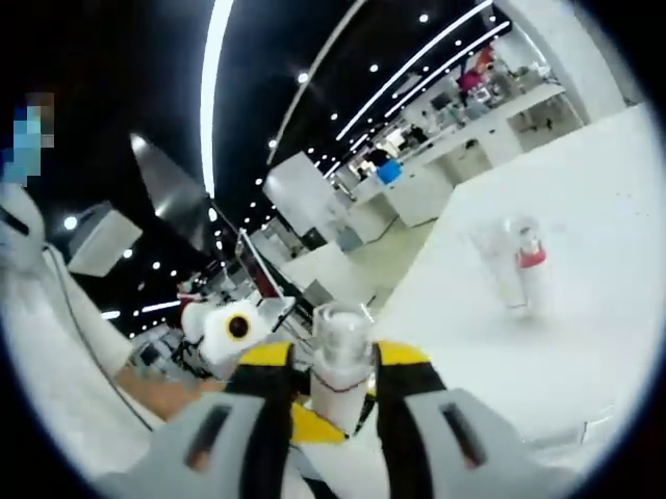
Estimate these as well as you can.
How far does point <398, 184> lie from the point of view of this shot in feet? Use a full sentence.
Seen from the camera, point <398, 184> lies at a depth of 9.2 ft.
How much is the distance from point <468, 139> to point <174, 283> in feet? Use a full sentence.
The vector from point <468, 139> to point <174, 283> has a length of 20.5 ft.
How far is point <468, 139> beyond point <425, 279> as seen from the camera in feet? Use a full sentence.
Point <468, 139> is farther from the camera than point <425, 279> by 3.9 ft.
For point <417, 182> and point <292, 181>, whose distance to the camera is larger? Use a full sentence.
Of point <417, 182> and point <292, 181>, the one with the larger depth is point <292, 181>.
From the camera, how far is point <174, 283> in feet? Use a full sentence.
The distance between the lens and point <174, 283> is 14.1 ft.
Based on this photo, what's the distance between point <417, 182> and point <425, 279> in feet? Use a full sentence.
The real-world distance between point <417, 182> and point <425, 279> is approximately 7.8 ft.
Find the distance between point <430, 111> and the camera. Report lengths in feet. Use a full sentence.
The camera sees point <430, 111> at a depth of 15.5 ft.
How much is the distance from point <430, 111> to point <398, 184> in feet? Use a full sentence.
Taking depth into account, point <430, 111> and point <398, 184> are 12.7 ft apart.
